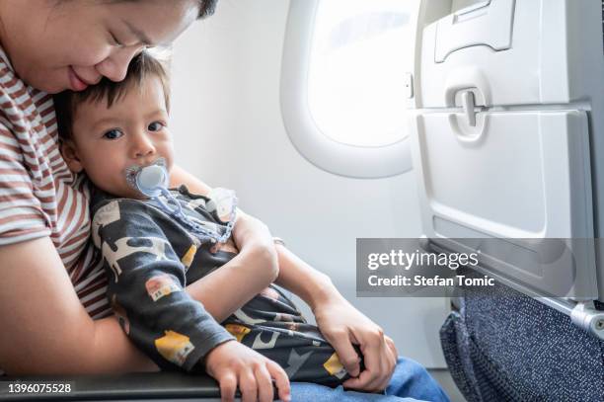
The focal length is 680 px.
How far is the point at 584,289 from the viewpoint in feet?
3.31

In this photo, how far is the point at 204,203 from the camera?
1.24m

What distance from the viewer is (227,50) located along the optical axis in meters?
2.01

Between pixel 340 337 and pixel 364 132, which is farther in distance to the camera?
pixel 364 132

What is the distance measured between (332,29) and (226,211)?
1016 millimetres

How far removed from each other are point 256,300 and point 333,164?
3.28 ft

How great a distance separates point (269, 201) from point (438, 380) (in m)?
0.80

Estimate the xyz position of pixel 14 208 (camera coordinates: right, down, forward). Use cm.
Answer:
(-35, 1, 83)

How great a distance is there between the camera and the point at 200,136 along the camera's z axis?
206 centimetres

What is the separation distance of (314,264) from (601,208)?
1282 millimetres

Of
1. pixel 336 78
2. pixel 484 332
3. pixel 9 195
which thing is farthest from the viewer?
pixel 336 78

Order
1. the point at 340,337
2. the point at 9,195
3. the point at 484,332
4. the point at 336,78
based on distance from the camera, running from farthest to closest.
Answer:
the point at 336,78
the point at 484,332
the point at 340,337
the point at 9,195

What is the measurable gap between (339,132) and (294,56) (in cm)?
27

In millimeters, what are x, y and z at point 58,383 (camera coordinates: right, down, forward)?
(-289, 217, 813)

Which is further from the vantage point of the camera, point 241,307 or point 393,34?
point 393,34

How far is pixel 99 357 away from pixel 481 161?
2.61ft

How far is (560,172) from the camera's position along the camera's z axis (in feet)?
3.30

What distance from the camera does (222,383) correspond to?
0.82m

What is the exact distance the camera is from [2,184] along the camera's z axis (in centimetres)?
83

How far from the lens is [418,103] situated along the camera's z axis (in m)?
1.57

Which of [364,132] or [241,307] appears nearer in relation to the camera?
[241,307]

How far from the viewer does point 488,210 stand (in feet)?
4.39

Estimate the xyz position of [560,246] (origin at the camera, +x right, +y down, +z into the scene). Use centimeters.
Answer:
(40, 7, 106)
